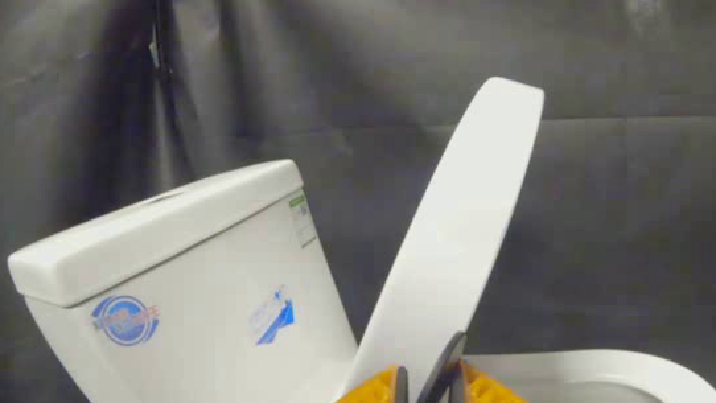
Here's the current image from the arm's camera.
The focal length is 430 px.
Query: Give the pixel coordinates of the tank.
Result: (192, 307)
